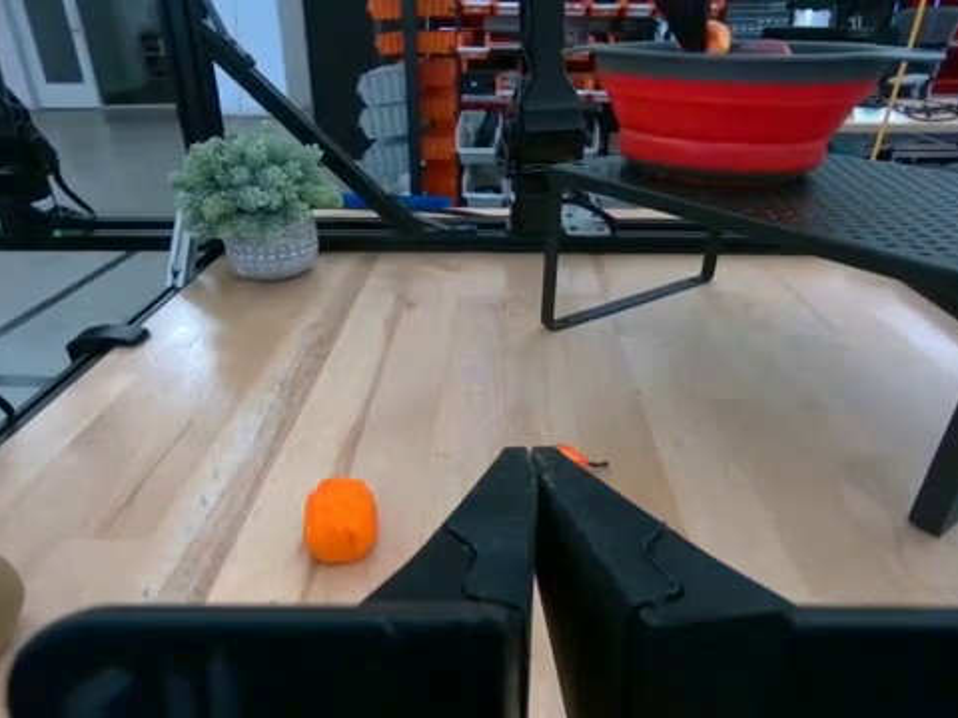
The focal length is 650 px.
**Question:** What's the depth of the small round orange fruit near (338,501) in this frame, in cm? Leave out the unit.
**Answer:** 31.6

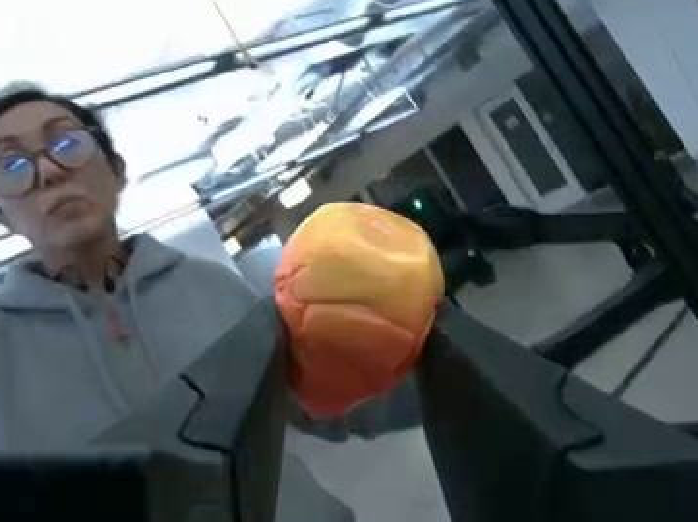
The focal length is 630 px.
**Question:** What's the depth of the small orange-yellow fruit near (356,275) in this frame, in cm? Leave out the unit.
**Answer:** 8.9

